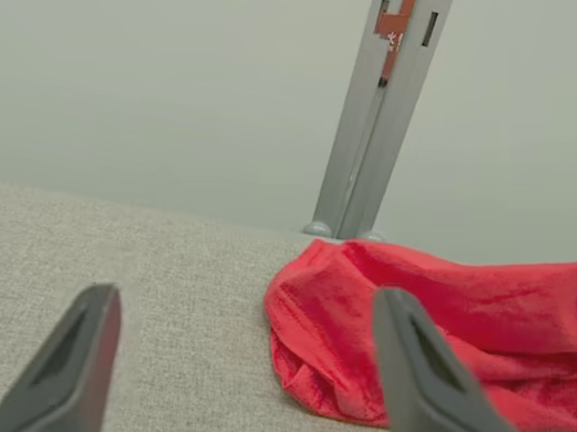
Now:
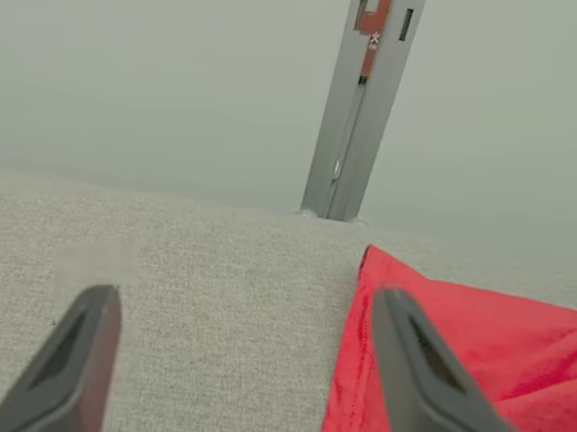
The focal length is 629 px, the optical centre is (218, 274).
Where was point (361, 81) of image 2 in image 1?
[381, 84]
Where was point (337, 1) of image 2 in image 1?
[355, 1]
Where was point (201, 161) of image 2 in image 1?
[208, 169]
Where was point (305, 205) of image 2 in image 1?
[317, 217]
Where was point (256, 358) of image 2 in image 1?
[263, 417]
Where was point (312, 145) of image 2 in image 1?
[326, 155]
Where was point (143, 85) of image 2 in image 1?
[148, 88]
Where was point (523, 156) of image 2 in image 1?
[550, 170]
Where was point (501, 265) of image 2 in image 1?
hidden
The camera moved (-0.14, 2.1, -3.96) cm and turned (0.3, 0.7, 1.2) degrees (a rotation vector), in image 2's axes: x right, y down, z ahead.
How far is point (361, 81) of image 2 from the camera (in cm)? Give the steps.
In image 1: (381, 84)
Lens distortion: small
Without the rotation = (381, 84) rotated by (-0.3, -0.7, -1.2) degrees = (369, 85)
Disparity in x = 369 − 361 = 8 px, too small to triangulate
Estimated depth ≈ 74.2 cm
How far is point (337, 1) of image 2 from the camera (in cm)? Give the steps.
In image 1: (355, 1)
Lens distortion: small
Without the rotation = (355, 1) rotated by (-0.3, -0.7, -1.2) degrees = (341, 3)
Disparity in x = 341 − 337 = 4 px, too small to triangulate
Estimated depth ≈ 69.2 cm
